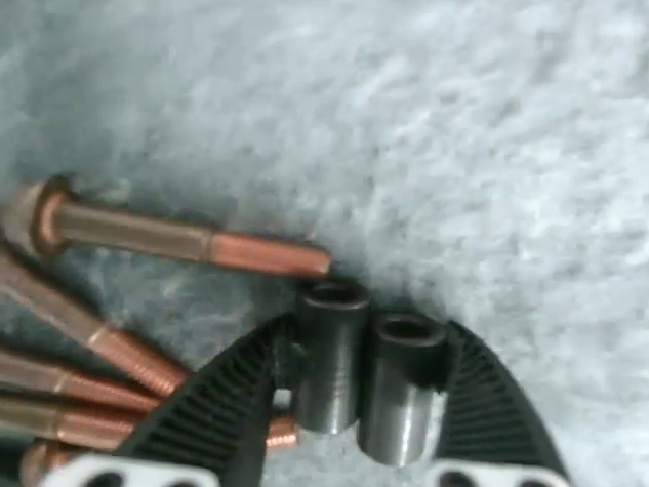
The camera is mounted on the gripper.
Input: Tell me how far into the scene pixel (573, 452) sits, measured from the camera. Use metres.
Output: 0.130
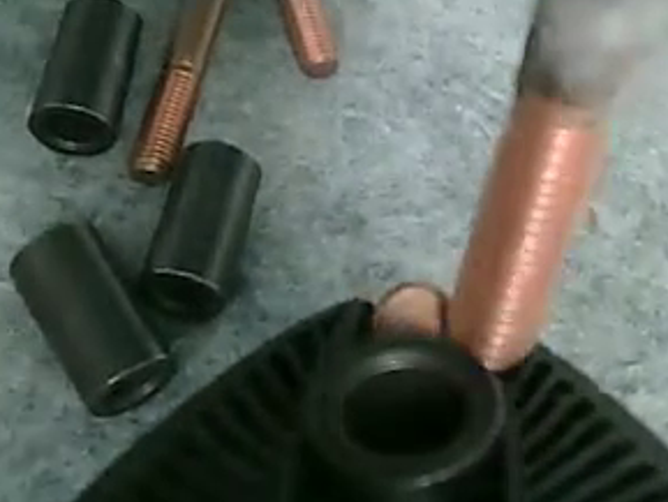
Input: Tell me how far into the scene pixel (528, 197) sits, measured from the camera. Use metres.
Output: 0.097
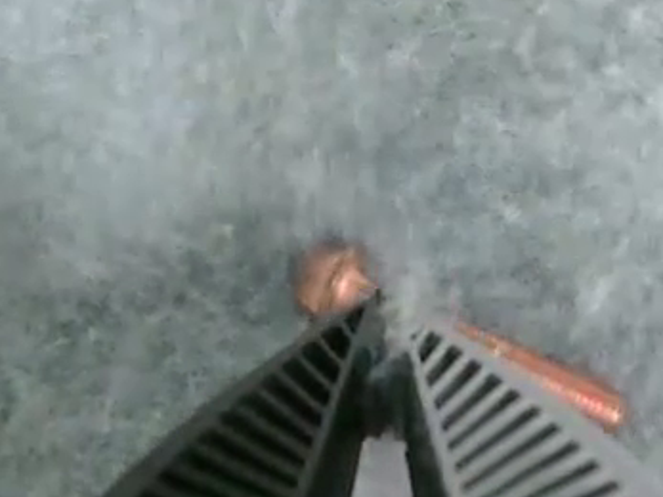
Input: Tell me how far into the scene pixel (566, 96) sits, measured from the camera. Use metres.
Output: 0.212
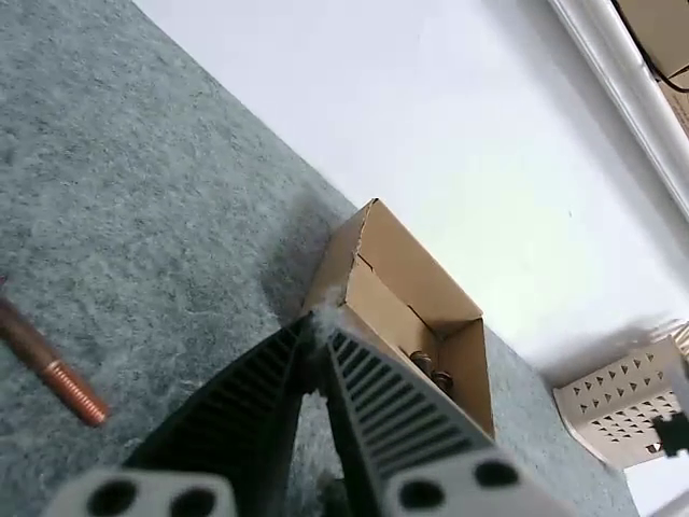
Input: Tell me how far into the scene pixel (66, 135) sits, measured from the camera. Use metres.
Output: 0.265
